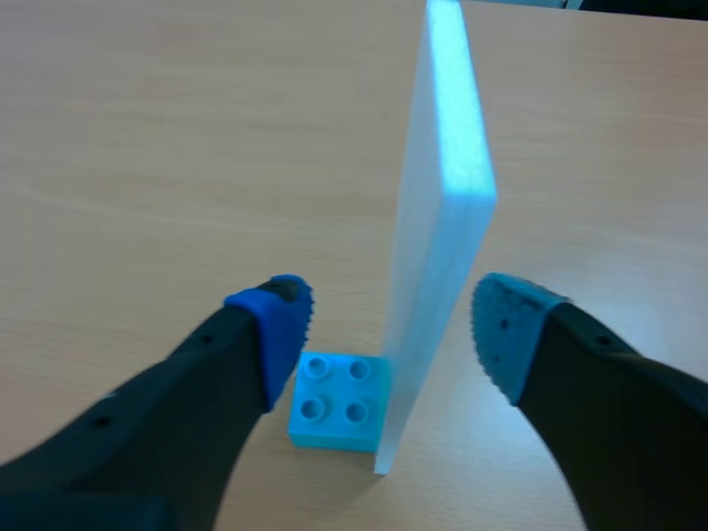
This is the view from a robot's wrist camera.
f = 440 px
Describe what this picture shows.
A gripper with two dark fingers and blue tips is held over a light wooden surface, with a blue toy brick and an upright white panel between the fingers.
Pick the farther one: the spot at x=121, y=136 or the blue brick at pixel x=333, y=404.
the spot at x=121, y=136
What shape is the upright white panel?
A thin, flat rectangular slab
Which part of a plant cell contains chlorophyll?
The chloroplasts
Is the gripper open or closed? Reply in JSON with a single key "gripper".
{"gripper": "open"}
